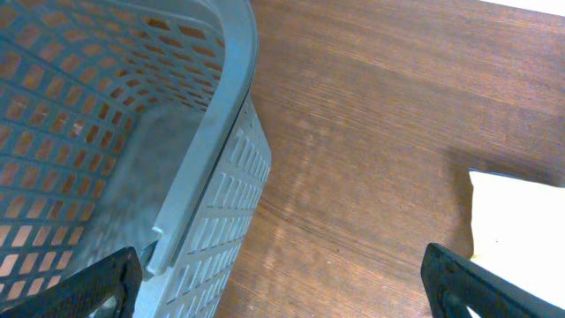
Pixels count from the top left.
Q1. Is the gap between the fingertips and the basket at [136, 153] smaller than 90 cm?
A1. yes

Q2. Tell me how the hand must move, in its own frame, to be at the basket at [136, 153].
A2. left by 22.7 cm, down by 11.3 cm, forward by 32.8 cm

